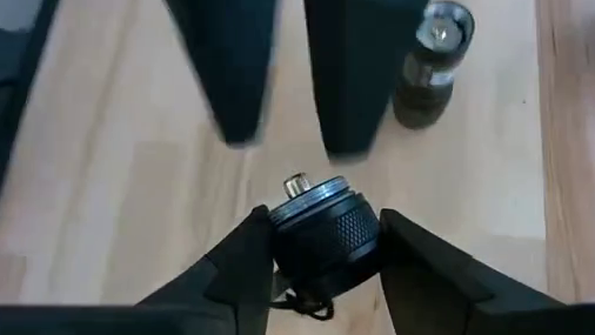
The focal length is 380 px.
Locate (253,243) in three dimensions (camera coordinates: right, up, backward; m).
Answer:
(-0.009, -0.016, -0.082)

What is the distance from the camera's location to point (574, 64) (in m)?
0.248

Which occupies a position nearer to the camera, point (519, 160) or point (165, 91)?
point (519, 160)

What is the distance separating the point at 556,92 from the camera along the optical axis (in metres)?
0.245

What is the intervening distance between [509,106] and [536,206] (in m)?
0.067

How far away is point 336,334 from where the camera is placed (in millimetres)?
225

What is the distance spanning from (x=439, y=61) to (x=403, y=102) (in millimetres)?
49

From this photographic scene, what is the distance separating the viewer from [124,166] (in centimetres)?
28.4

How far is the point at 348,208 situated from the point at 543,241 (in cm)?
18.4

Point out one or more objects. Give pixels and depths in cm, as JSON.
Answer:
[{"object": "black round flashlight cap", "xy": [323, 229], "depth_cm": 9.3}]

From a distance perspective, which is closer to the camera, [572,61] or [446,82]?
[446,82]

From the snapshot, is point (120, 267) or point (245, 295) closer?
point (245, 295)

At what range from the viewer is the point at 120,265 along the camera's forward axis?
261 mm

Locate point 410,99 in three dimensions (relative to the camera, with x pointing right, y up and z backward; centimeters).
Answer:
(6.6, 3.9, -22.1)

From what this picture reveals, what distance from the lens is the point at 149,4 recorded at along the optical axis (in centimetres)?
32.4

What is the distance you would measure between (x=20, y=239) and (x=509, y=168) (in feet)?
1.121

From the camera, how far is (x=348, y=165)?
25.5 centimetres

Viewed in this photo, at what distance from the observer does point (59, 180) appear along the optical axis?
0.949 feet
